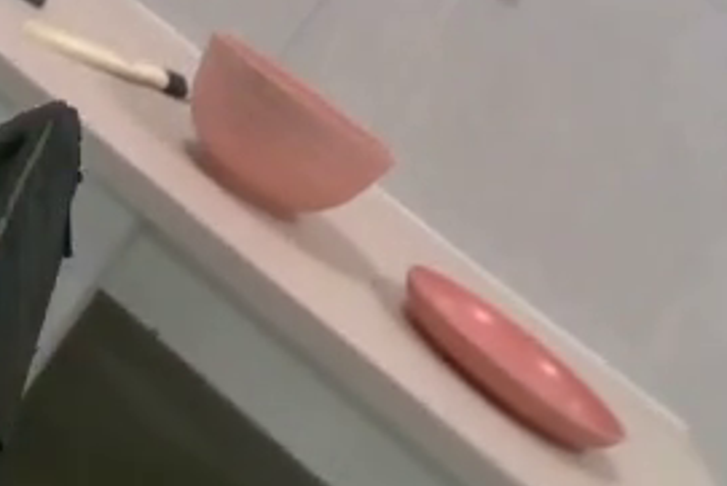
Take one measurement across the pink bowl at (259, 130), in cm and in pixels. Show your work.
Actual size ≈ 12.0 cm
Opposite edges: (195, 84), (351, 197)
Size in the image = sqrt((351 - 195)^2 + (197 - 84)^2) = 193 px
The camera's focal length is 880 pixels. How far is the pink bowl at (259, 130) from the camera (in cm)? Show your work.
Distance = focal length * actual size / size in the image = 880 * 12.0 / 193 = 54.7 cm
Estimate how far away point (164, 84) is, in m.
0.69
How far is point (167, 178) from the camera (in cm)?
47.8
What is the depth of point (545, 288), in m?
0.97
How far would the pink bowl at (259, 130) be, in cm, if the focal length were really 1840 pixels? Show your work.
Distance = focal length * actual size / size in the image = 1840 * 12.0 / 193 = 114.4 cm
